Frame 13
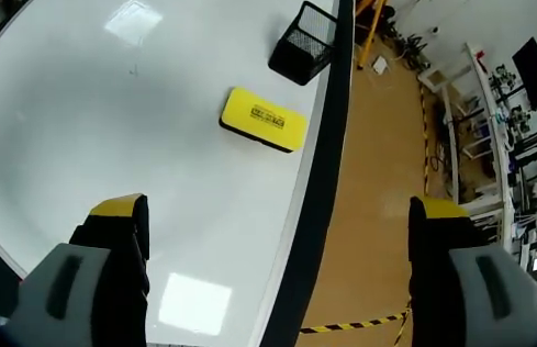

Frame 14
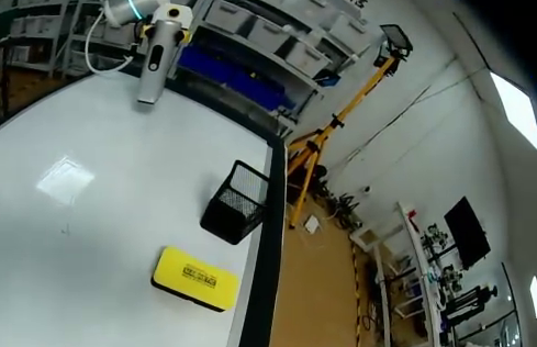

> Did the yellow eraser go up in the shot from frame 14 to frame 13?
yes
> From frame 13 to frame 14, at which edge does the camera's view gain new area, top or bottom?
top
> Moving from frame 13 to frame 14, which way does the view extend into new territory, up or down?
up
